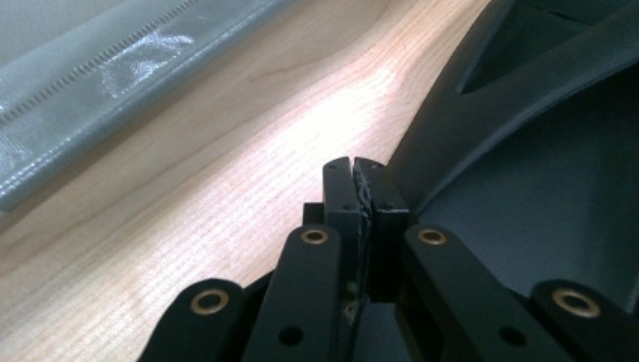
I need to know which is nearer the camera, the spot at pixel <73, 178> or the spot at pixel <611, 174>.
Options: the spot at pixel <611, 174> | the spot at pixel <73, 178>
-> the spot at pixel <73, 178>
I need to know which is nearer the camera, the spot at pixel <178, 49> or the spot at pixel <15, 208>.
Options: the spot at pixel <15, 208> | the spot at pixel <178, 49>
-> the spot at pixel <15, 208>
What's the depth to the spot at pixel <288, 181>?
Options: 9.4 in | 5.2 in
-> 5.2 in
